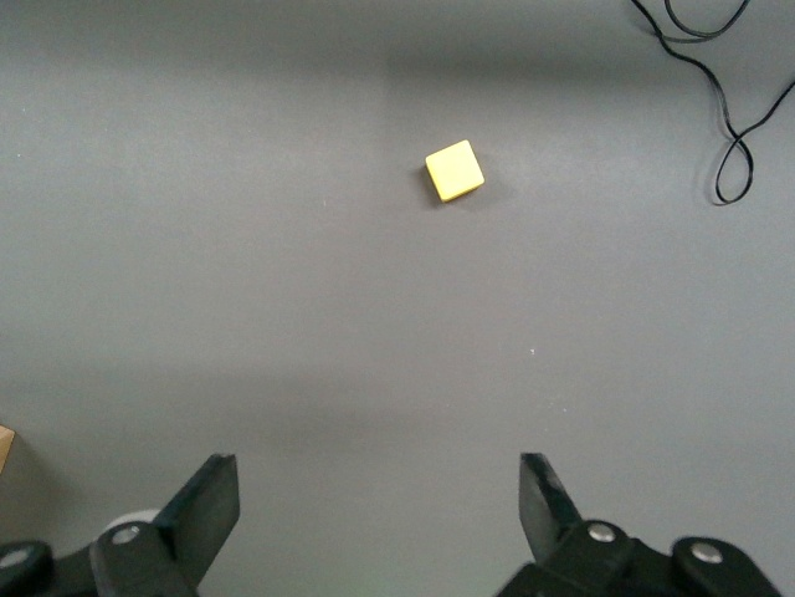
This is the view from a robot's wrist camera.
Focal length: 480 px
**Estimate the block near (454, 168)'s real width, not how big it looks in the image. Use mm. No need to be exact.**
50 mm.

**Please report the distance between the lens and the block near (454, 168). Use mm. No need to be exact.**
516 mm.

